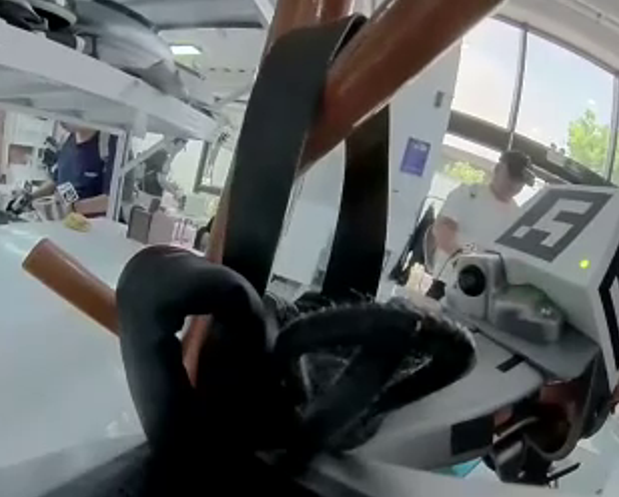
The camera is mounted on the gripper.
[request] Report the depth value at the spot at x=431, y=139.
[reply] Maybe 453.6 cm.
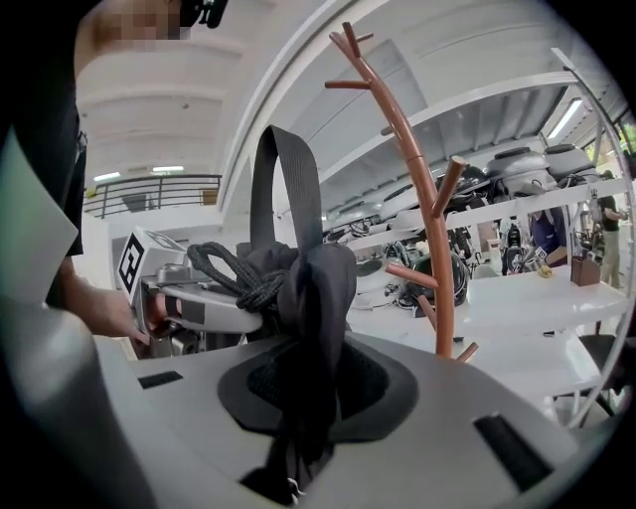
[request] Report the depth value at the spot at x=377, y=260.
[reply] Maybe 99.5 cm.
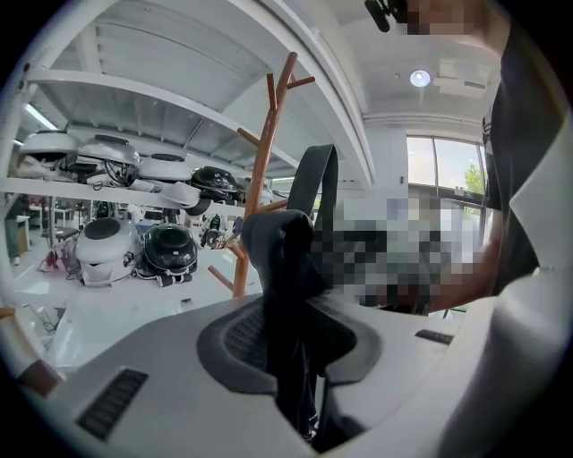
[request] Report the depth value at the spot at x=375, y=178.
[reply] Maybe 382.0 cm.
